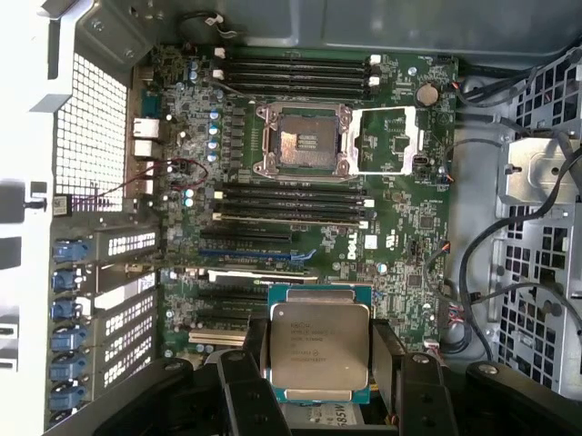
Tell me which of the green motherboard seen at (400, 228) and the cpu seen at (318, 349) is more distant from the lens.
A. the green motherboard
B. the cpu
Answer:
A.
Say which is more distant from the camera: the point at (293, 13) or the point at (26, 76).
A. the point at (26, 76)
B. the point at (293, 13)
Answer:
B.
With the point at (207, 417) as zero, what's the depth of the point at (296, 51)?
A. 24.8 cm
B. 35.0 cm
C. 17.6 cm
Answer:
A.
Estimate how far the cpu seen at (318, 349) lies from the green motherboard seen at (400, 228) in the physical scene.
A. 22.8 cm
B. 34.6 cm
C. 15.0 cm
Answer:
A.
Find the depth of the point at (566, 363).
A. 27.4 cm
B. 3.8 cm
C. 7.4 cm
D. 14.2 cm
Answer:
A.
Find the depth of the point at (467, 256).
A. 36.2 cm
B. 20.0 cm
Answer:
A.
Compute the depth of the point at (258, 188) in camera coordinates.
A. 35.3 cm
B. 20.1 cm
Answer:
A.
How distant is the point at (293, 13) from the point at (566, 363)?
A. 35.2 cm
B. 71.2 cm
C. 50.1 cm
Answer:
A.
